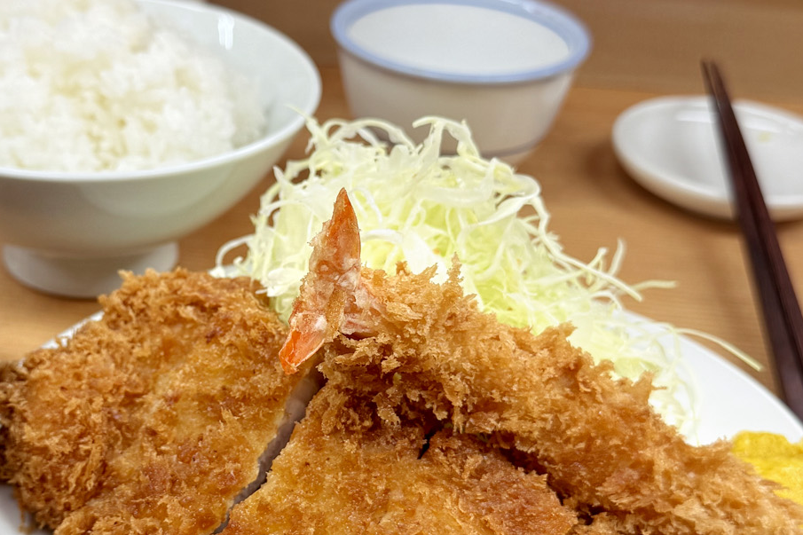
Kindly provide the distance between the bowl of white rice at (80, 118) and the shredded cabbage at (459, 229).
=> 12.6 centimeters
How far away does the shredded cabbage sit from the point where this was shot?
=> 37.7 centimeters
